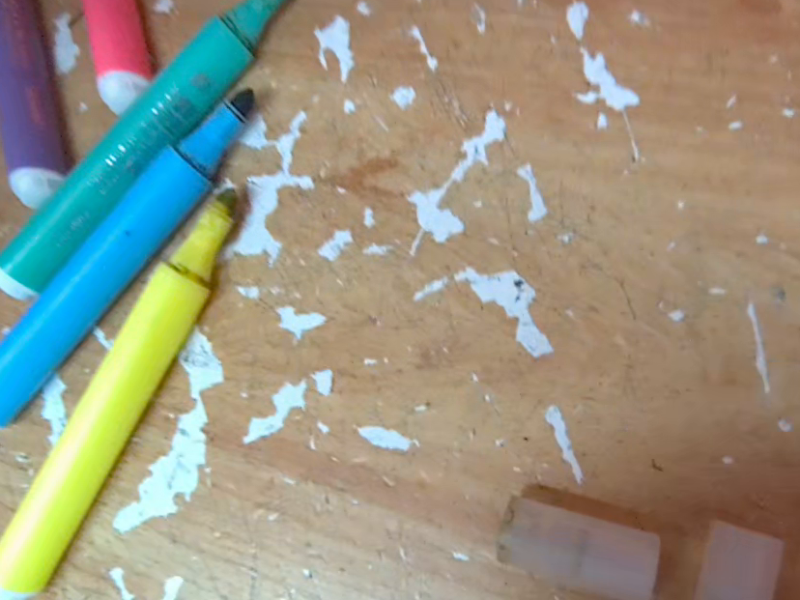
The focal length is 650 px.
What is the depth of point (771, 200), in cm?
16.0
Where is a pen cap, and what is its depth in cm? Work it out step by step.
Location: (578, 551)
Edge pixels: (501, 529), (656, 572)
Span in the image = √((656 - 501)² + (572 - 529)²) = 161 px
Actual span ≈ 3.5 cm
Distance from the camera = focal length · actual span / span in the image = 650 · 3.5 / 161 = 14.1 cm
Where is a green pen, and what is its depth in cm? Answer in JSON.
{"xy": [148, 126], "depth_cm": 18.8}
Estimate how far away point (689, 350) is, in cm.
15.9
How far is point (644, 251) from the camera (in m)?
0.165
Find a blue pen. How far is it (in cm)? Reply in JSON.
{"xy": [98, 266], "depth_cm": 18.6}
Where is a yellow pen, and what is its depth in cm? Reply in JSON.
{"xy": [107, 406], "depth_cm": 17.9}
